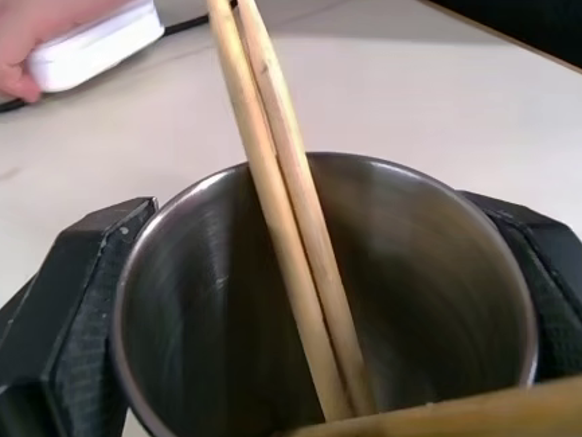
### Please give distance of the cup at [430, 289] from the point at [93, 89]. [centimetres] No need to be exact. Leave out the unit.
27

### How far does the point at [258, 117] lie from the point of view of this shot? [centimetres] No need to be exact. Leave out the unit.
8

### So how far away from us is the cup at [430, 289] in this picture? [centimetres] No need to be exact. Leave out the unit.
9

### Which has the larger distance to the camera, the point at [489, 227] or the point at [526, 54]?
point at [526, 54]

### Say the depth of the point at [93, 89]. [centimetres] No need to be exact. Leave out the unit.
31

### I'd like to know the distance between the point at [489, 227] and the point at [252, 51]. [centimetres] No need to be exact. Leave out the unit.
4

